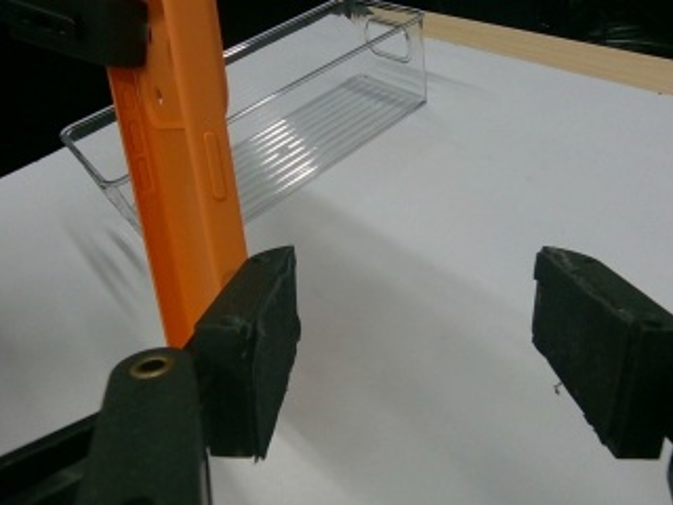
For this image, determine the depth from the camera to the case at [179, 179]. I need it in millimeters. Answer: 176 mm.
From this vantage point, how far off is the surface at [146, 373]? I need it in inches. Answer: 2.7 in.
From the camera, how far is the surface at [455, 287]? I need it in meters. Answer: 0.248 m.
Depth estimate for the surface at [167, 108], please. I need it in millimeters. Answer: 168 mm.
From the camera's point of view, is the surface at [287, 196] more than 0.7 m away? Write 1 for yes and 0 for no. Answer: 0
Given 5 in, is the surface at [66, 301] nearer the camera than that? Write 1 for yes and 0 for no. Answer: 0
